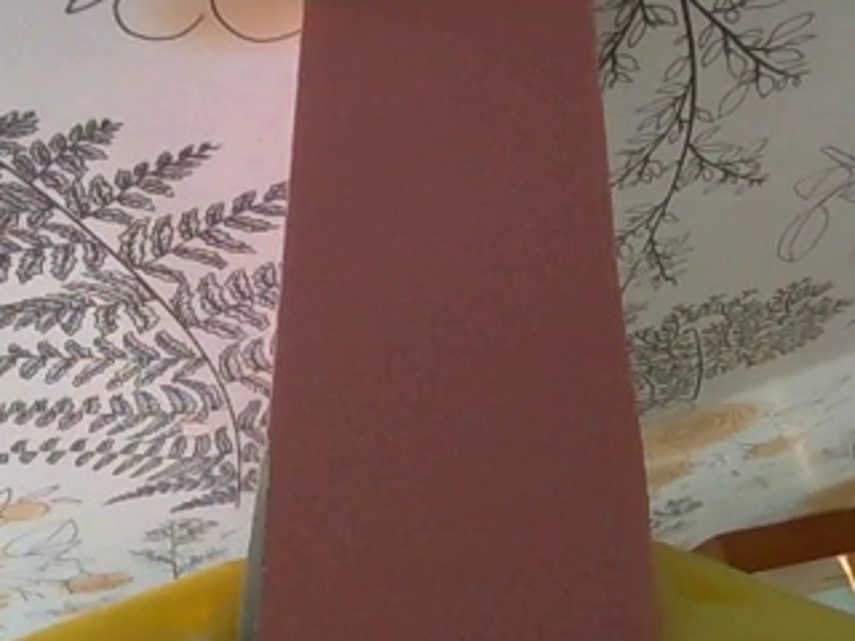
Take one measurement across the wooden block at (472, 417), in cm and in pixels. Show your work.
Real size ~ 2.7 cm
Edge pixels: (271, 417), (634, 417)
Size in the image = 634 - 271 = 363 px
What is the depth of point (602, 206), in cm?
8.6
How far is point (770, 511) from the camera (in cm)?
41.2
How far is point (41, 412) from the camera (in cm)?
17.5
